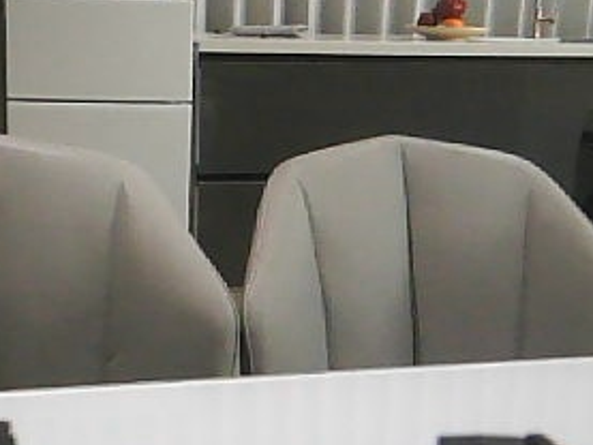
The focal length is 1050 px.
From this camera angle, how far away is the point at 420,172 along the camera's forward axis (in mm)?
1304

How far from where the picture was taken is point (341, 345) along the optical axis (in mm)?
1226

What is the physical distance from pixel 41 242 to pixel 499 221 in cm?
54.3

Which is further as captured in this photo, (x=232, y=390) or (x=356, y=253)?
(x=356, y=253)

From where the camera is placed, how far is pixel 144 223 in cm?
113.9

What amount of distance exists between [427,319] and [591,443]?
0.468 meters

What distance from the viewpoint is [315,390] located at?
903 millimetres

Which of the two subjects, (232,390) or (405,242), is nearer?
(232,390)

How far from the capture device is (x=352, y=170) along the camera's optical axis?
127.3cm

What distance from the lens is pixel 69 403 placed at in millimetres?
845

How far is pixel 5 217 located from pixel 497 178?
0.587m

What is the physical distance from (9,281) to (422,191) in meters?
0.507

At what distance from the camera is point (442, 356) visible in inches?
50.32

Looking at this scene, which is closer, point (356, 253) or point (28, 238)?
point (28, 238)

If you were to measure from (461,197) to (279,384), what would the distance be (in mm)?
469

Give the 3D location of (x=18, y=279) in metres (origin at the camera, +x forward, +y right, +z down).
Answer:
(1.137, -0.306, 0.062)

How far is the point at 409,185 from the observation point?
1.300 metres

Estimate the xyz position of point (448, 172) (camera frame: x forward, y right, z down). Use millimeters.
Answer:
(1303, 185, -61)

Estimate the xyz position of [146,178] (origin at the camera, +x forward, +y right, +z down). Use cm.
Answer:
(119.3, -17.1, -5.0)

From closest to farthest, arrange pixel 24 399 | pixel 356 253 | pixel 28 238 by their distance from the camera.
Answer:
1. pixel 24 399
2. pixel 28 238
3. pixel 356 253

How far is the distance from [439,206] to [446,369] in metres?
0.360

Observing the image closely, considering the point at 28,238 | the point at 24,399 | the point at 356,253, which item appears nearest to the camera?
the point at 24,399

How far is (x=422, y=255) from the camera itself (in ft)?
4.217
